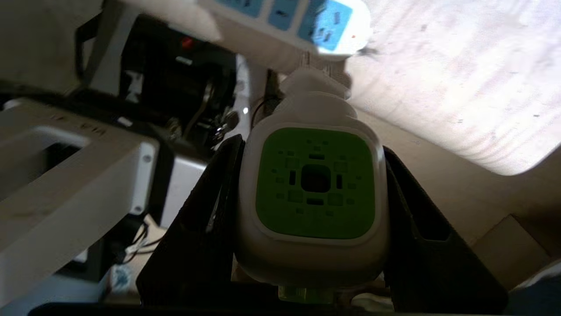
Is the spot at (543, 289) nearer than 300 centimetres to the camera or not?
yes

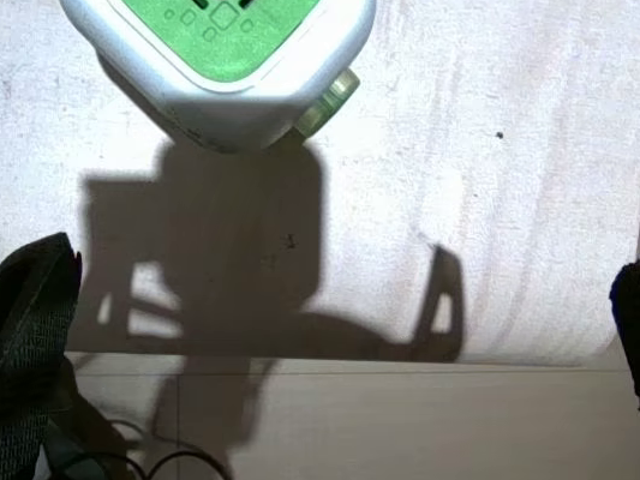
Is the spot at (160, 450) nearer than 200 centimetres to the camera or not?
yes

